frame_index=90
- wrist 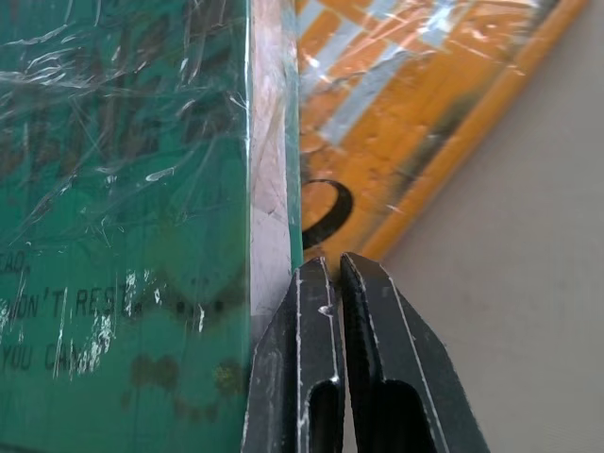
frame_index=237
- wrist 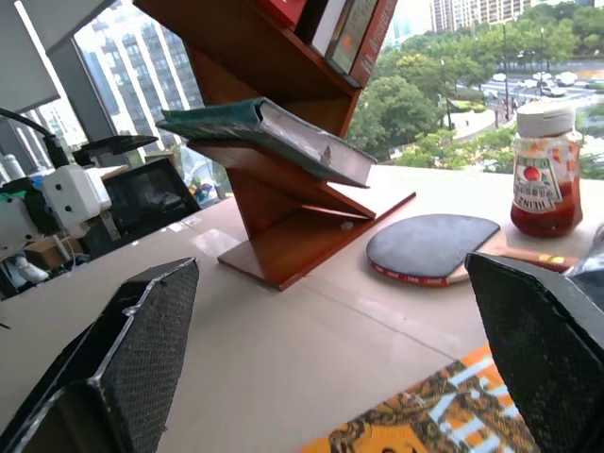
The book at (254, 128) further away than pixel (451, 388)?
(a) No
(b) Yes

(b)

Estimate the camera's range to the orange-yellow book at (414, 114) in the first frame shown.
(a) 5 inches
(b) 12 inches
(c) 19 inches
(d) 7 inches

(a)

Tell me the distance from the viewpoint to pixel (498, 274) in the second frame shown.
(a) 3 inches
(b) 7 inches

(a)

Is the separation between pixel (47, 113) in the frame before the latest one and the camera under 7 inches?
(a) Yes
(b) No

(a)

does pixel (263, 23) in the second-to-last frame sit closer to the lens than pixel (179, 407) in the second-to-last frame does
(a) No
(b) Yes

(a)

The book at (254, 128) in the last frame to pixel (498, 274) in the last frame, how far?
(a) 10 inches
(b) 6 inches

(a)

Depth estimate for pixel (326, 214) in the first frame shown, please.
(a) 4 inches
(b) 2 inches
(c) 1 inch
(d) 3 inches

(a)

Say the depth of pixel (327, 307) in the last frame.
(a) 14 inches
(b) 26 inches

(a)

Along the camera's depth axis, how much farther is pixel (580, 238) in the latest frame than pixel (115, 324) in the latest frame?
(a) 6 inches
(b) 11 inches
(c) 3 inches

(b)

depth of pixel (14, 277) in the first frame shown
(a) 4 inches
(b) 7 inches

(a)

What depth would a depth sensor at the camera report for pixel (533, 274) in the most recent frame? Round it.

3 inches

